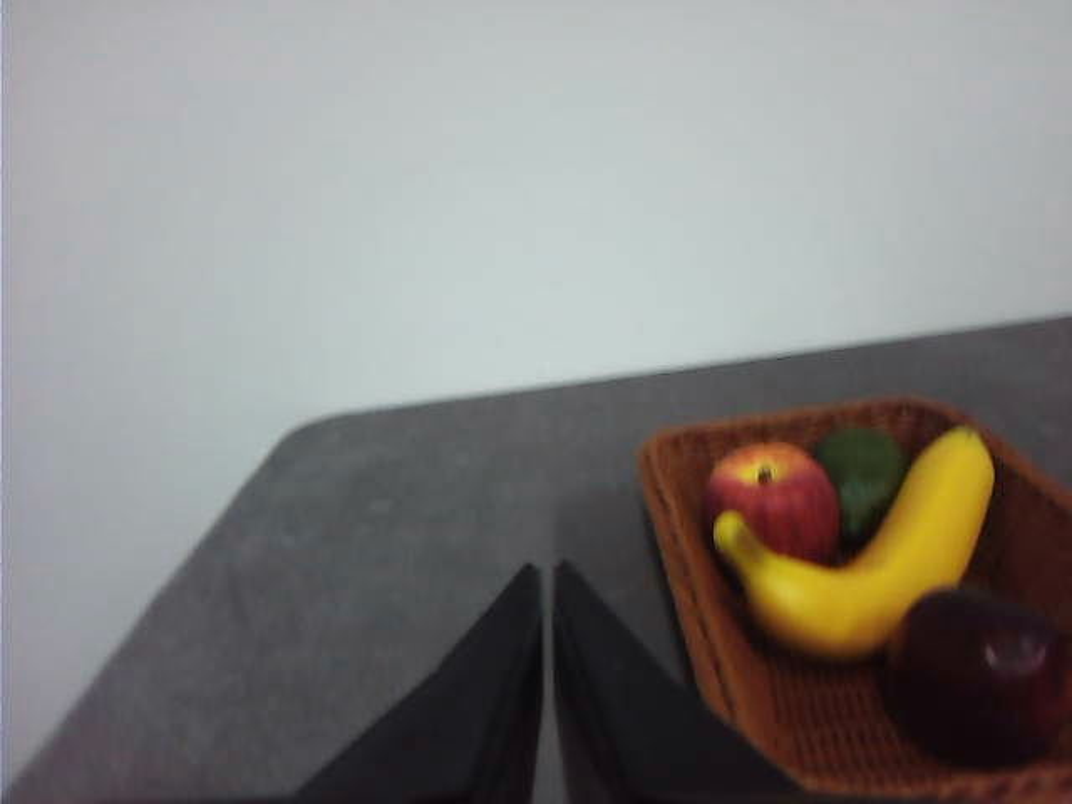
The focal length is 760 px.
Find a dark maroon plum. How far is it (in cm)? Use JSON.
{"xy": [977, 672], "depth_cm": 27.2}
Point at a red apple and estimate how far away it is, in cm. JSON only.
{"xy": [773, 501], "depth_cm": 37.4}
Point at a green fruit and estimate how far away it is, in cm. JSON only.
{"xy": [865, 473], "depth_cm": 41.4}
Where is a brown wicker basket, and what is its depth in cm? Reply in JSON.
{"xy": [804, 704], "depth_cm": 33.1}
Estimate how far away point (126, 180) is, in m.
0.670
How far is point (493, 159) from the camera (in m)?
0.678
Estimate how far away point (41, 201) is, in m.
0.673
